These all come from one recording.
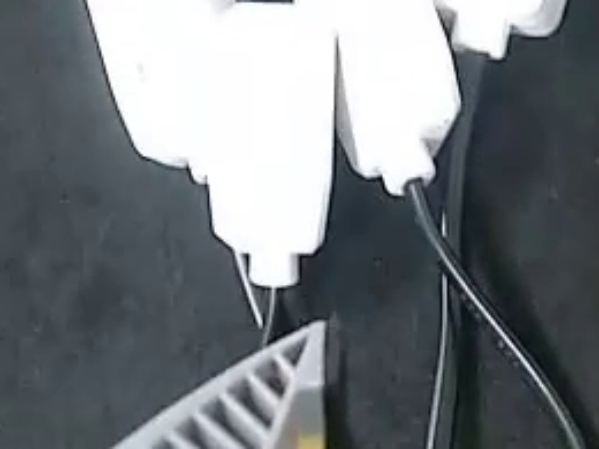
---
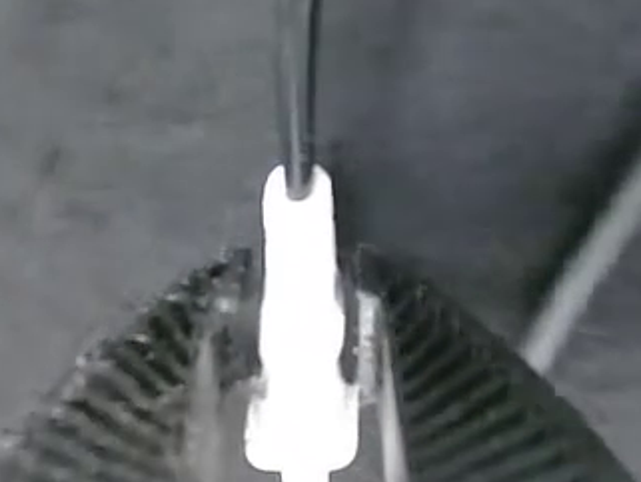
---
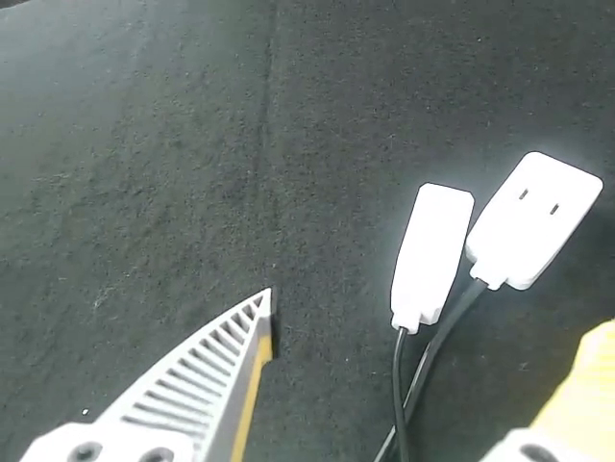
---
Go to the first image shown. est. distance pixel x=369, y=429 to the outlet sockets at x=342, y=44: 8.0 cm
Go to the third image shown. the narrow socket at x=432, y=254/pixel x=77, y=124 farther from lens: pixel x=77, y=124
